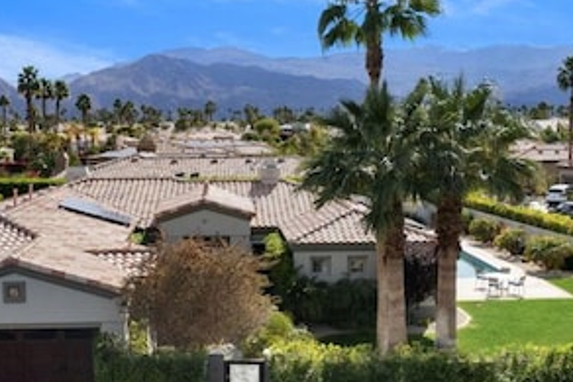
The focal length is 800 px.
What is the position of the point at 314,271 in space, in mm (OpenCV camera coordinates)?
(1060, 3055, 30318)

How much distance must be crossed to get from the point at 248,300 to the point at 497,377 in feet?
21.5

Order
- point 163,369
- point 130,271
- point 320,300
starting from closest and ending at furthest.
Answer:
point 163,369, point 130,271, point 320,300

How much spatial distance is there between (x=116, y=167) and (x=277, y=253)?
105 ft

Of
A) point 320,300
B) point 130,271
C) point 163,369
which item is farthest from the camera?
point 320,300

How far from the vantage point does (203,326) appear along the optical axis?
67.8 feet

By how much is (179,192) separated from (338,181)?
1803 cm

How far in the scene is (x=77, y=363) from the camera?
2152 cm

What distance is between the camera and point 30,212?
3017cm

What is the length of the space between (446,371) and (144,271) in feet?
27.3

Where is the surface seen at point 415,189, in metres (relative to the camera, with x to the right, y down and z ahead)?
(3.46, -0.05, 21.73)

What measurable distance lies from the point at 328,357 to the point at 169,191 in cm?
2125

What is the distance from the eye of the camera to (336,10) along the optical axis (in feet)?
80.4

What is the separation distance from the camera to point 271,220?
1314 inches

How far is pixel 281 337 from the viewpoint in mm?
24243

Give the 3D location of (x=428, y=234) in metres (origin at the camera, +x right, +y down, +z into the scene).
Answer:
(5.75, 1.75, 32.61)

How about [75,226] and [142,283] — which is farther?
[75,226]

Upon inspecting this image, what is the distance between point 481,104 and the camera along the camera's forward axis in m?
22.5

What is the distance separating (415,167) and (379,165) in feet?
3.18

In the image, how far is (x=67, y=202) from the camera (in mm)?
34932

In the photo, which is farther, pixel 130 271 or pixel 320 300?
pixel 320 300

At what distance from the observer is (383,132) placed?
2173 cm
